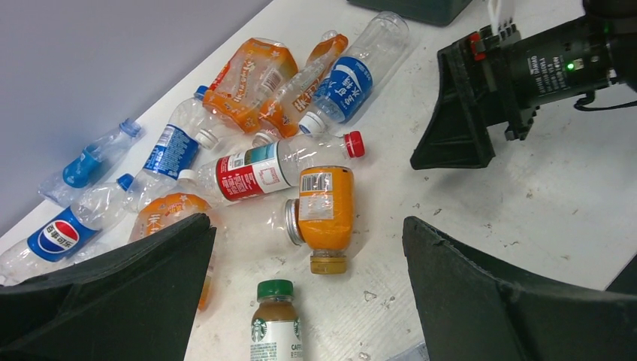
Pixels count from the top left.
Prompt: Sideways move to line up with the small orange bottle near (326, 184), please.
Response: right: 1.4 centimeters

